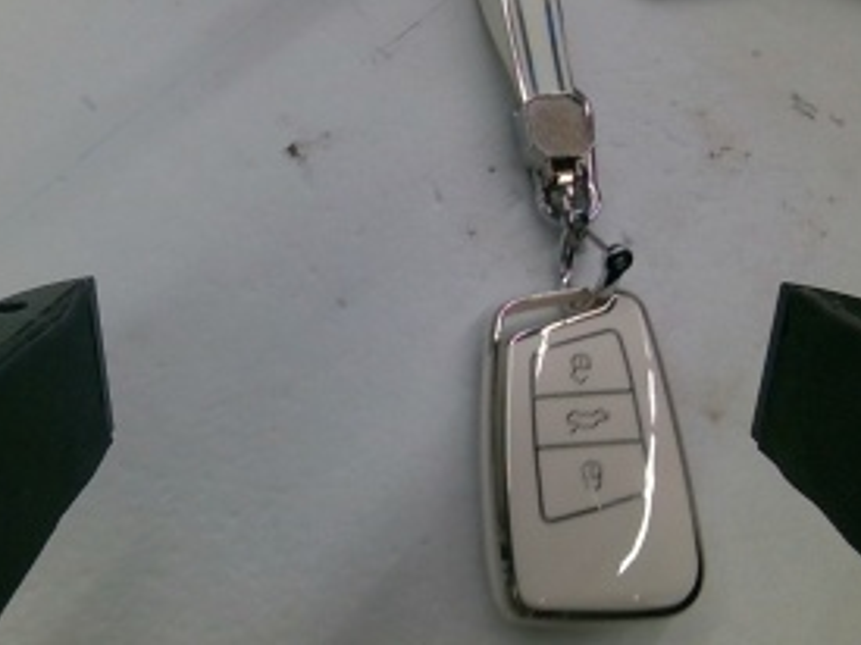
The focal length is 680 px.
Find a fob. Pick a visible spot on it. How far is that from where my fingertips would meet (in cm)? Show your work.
Where the fingertips would meet: pixel (421, 314), depth: about 11.4 cm
Fob: pixel (587, 483), depth: about 13.4 cm
Ahead = object depth - fingertip depth = 13.4 - 11.4 = 2.0 cm
Right of the fingertips: about 3.4 cm
Down from the fingertips: about 3.5 cm
Distance = sqrt(ahead^2 + right^2 + down^2) = sqrt(2.0^2 + 3.4^2 + 3.5^2) = 5.3 cm
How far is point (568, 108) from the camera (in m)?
0.170
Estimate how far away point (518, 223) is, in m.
0.174
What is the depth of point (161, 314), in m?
0.160
